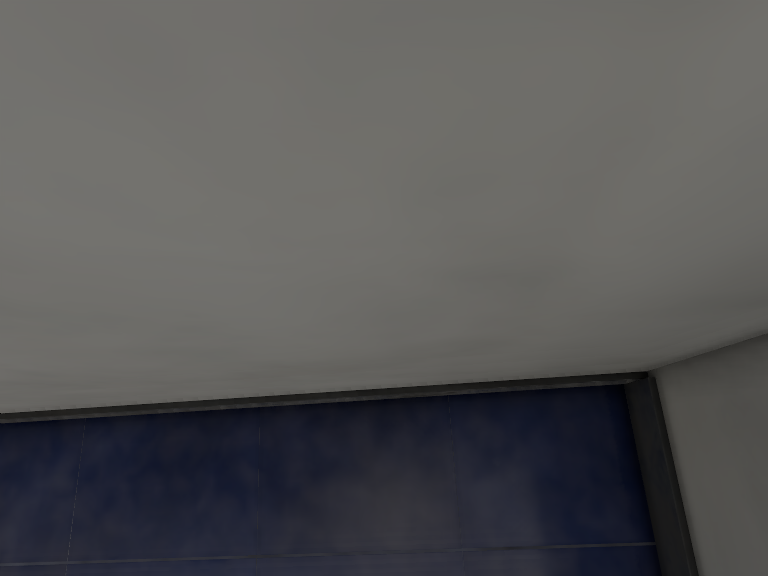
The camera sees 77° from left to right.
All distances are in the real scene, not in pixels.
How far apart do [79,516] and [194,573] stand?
0.695ft

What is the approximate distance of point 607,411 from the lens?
27.91 inches

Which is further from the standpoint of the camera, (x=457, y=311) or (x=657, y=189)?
(x=457, y=311)

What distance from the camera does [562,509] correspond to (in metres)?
0.678

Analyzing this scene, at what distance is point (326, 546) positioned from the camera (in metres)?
0.700

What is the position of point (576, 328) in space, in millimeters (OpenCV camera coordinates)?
(140, 29, 350)

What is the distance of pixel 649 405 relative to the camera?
63.4cm

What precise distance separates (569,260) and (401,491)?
1.948 feet

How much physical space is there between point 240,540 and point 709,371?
660 mm

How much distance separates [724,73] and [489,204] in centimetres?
6.7

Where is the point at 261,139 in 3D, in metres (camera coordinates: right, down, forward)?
(-0.029, -0.035, 0.114)

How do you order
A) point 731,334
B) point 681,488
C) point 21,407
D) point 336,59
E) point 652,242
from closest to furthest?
point 336,59, point 652,242, point 731,334, point 681,488, point 21,407

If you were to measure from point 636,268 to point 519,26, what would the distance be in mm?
170

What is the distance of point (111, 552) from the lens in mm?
732

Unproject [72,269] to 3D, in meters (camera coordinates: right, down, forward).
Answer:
(-0.121, -0.007, 0.187)

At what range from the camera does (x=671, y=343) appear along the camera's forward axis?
0.439 m

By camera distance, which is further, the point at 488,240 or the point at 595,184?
the point at 488,240

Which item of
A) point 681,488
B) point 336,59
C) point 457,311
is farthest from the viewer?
point 681,488

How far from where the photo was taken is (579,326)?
13.51 inches

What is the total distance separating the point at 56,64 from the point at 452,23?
0.239 ft

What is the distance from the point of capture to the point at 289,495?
0.726 metres

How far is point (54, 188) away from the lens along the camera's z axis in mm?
130

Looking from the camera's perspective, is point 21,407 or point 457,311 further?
point 21,407
